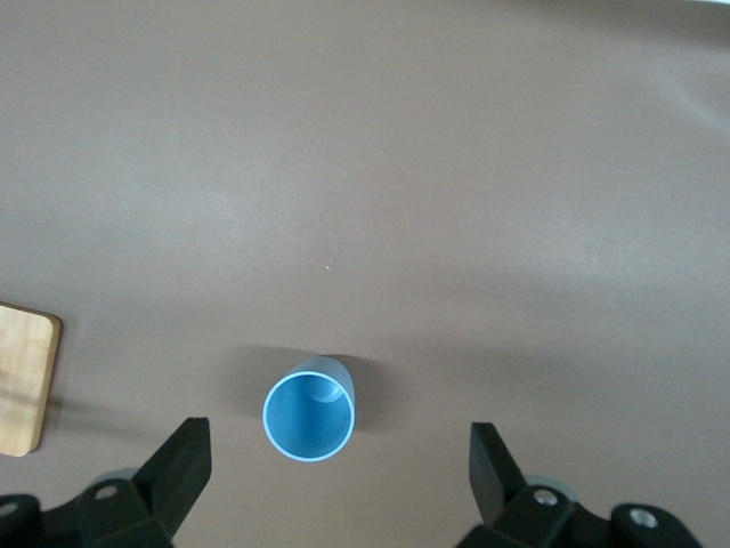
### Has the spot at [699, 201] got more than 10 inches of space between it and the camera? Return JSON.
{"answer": true}

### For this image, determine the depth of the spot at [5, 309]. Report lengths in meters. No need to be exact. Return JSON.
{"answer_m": 0.47}

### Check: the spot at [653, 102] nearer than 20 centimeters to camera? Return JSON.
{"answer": false}

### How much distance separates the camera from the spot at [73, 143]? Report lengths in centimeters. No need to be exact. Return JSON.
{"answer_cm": 46}

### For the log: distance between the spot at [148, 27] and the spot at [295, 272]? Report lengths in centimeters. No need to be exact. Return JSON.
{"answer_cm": 30}

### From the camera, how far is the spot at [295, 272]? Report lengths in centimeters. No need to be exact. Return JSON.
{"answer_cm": 47}

